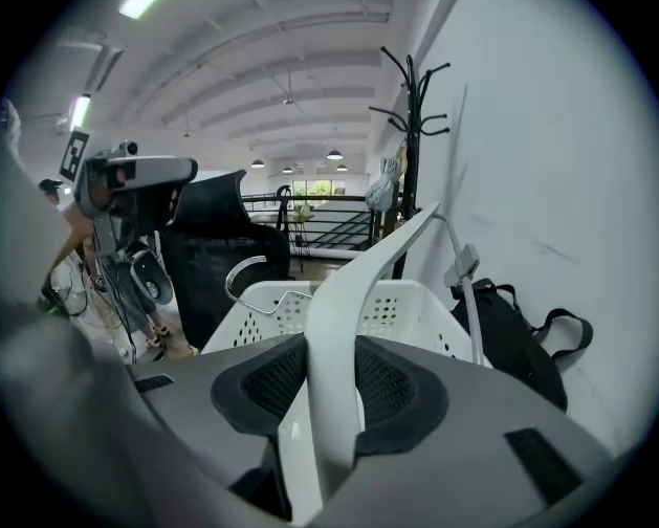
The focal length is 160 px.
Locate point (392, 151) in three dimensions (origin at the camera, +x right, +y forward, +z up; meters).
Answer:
(1.374, 2.880, 2.448)

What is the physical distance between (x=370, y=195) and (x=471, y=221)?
40.3 centimetres

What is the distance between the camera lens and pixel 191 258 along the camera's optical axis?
0.436 meters

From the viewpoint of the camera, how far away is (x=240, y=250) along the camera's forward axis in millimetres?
416

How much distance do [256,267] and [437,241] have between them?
811 millimetres

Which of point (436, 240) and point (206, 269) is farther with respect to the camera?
point (436, 240)

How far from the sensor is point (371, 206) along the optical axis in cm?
60.5

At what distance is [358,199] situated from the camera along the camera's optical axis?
83.15 inches

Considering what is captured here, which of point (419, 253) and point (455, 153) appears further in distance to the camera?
point (419, 253)

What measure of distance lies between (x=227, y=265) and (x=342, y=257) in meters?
2.204

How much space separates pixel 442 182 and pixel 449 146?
182 millimetres

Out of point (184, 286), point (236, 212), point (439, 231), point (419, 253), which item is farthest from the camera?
point (419, 253)

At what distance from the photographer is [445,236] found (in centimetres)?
62.7

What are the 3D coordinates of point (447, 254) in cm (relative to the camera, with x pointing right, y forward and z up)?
(52.4, 60.9, 4.1)

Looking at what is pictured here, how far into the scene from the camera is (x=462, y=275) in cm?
25.2

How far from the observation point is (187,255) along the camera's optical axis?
17.04 inches

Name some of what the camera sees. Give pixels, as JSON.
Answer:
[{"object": "clothes hanger", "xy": [360, 279]}]

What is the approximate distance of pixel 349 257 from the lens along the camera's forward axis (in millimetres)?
2572
